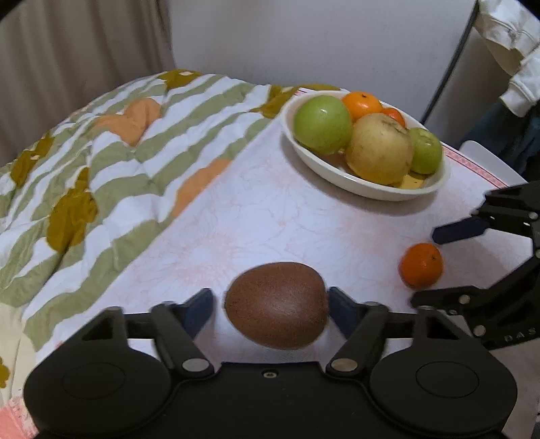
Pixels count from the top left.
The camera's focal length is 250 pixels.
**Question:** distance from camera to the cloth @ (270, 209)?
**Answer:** I'd estimate 8.4 inches.

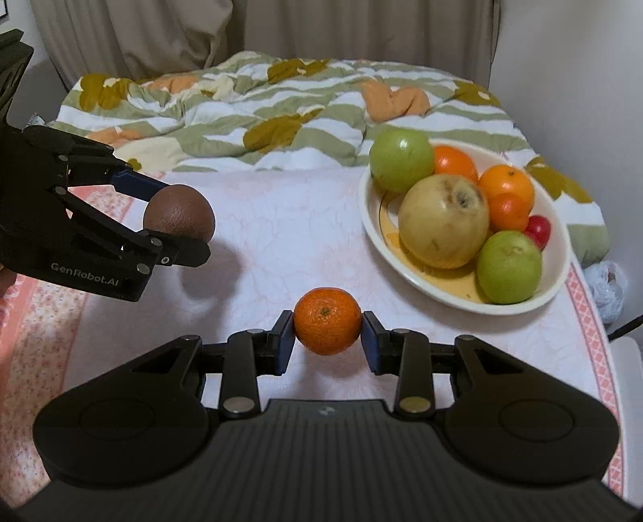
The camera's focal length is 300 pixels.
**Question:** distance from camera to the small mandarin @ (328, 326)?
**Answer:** I'd estimate 5.1 inches.

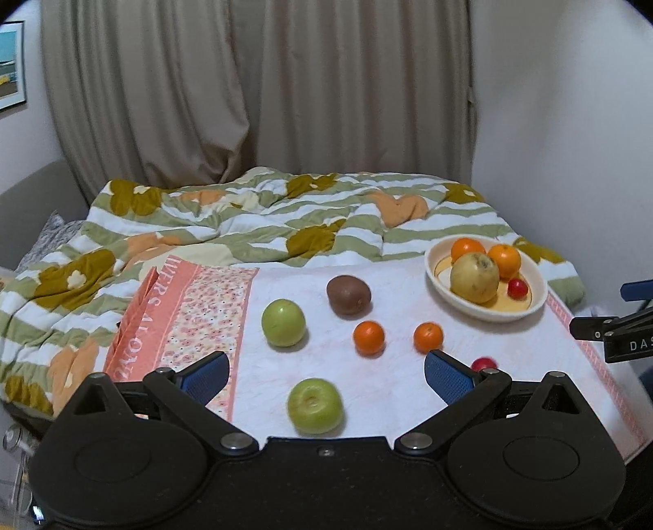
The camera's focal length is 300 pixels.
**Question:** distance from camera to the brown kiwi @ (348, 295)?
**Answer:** I'd estimate 14.9 inches.

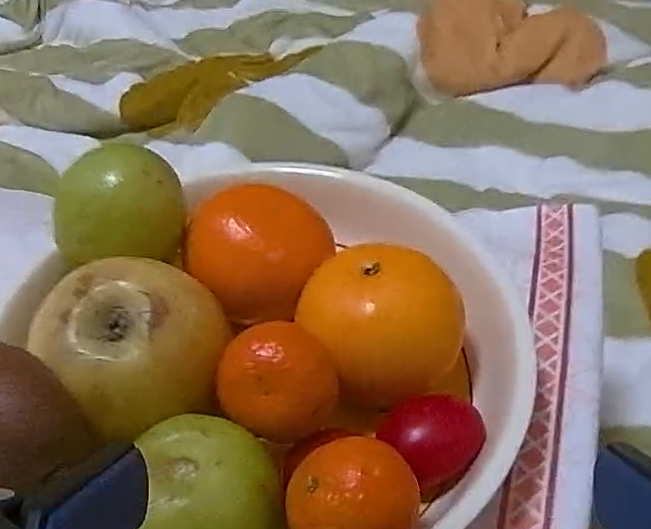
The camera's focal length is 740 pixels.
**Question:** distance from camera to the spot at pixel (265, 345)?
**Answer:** I'd estimate 8.9 inches.

